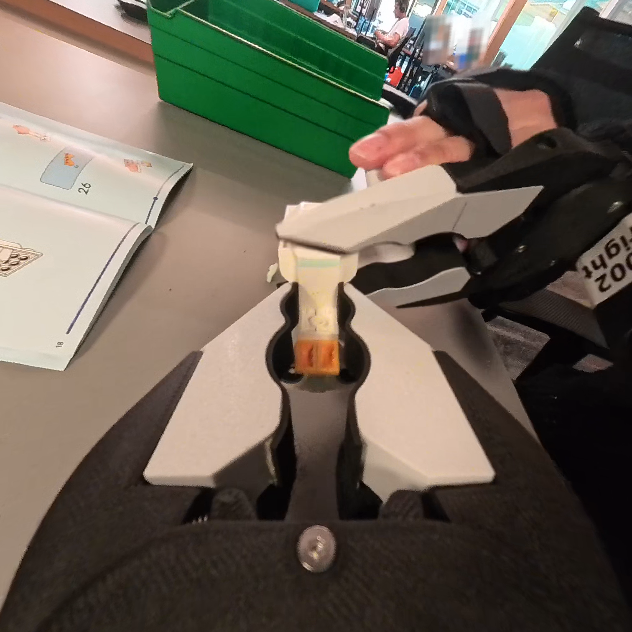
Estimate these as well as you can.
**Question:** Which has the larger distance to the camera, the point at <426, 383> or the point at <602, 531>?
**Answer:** the point at <602, 531>

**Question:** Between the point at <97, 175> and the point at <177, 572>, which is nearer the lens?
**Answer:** the point at <177, 572>

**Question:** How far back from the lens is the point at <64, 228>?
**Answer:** 20.6 centimetres

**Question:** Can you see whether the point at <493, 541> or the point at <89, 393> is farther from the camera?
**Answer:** the point at <89, 393>

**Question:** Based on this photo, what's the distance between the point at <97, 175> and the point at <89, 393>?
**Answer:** 17.9 centimetres

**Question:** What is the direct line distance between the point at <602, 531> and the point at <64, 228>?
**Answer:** 38.2 centimetres

